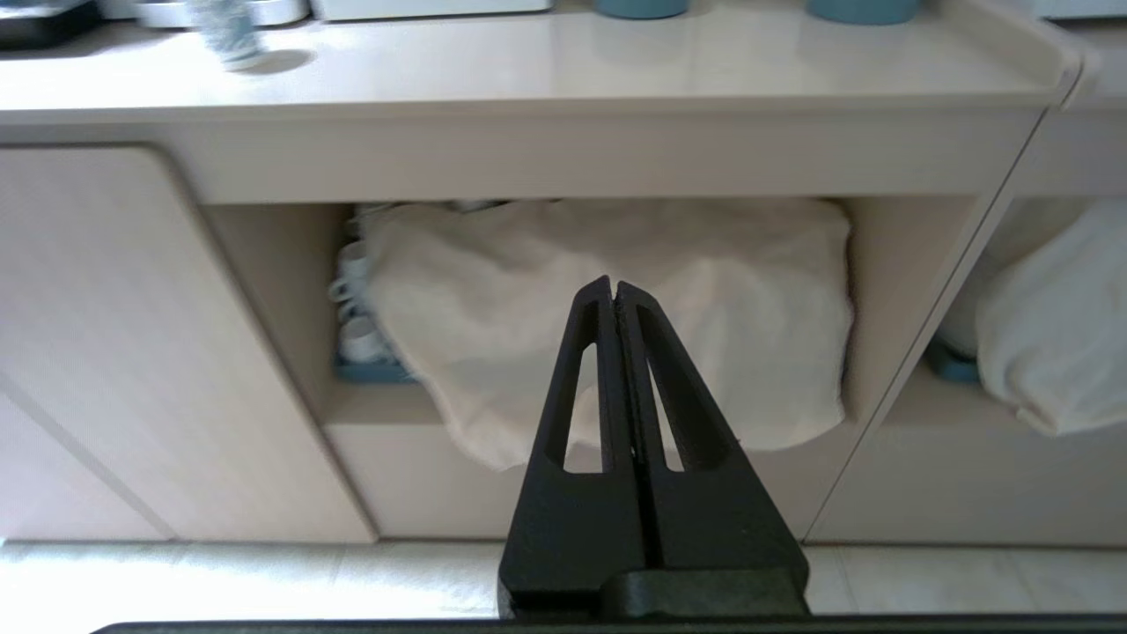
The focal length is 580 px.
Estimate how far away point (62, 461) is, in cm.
92.3
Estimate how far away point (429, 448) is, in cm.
89.2
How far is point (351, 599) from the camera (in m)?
1.058
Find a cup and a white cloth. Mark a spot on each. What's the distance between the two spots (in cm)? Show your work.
Cup: at (365, 349), depth ≈ 87.9 cm
White cloth: at (1050, 324), depth ≈ 78.5 cm
Offset in the image plane ≈ 97.5 cm
Depth offset = 87.9 − 78.5 = 9.4 cm
Total distance = √(offset in the image plane² + depth offset²) = √(97.5² + 9.4²) = 98.0 cm
